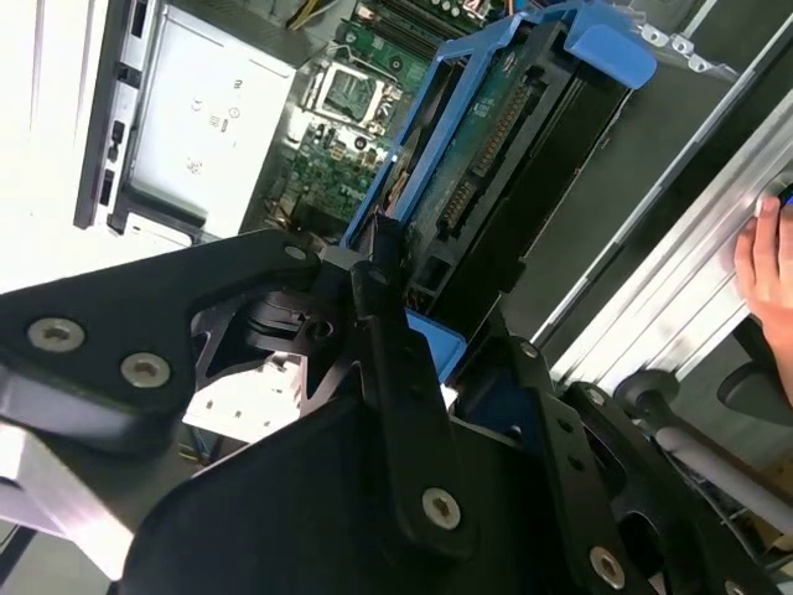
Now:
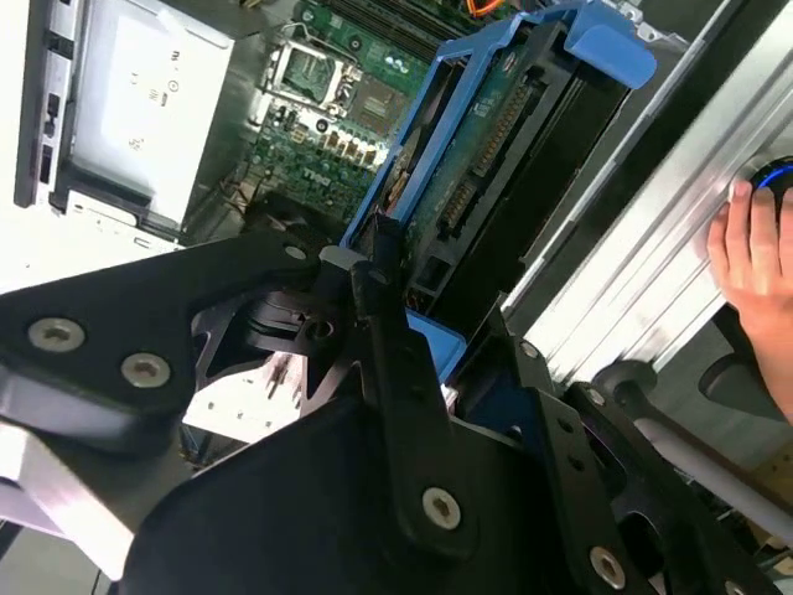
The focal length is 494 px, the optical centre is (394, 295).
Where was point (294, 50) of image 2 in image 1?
[337, 71]
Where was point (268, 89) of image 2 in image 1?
[308, 108]
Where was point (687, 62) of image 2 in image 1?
[737, 91]
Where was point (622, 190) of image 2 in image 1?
[667, 213]
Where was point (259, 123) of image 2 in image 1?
[298, 140]
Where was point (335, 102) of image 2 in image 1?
[374, 120]
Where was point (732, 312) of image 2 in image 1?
[754, 323]
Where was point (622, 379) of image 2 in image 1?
[645, 389]
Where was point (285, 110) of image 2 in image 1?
[324, 128]
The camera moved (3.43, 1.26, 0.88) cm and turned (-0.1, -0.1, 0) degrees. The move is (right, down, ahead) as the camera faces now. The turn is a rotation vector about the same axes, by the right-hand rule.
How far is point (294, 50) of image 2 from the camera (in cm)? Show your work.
Same point in image 1: (337, 71)
Lens distortion: small
Corrected for the turn = (337, 71) rotated by (0.1, 0.1, 0) degrees = (338, 70)
Disparity in x = 338 - 294 = 44 px
Pixels from centre = 338 - 394 = -56 px
Depth = (focal length * move right - pixels from centre * move ahead) / disparity = (494 * 3.43 - (-56) * 0.88) / 44 = (1694.42 - (-49.28)) / 44 = 1743.7 / 44 = 39.6 cm
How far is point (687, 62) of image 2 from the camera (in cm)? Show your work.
Same point in image 1: (737, 91)
Lens distortion: small
Corrected for the turn = (737, 91) rotated by (0.1, 0.1, 0) degrees = (739, 90)
Disparity in x = 739 - 687 = 52 px
Pixels from centre = 739 - 394 = 345 px
Depth = (focal length * move right - pixels from centre * move ahead) / disparity = (494 * 3.43 - 345 * 0.88) / 52 = (1694.42 - 303.6) / 52 = 1390.82 / 52 = 26.7 cm
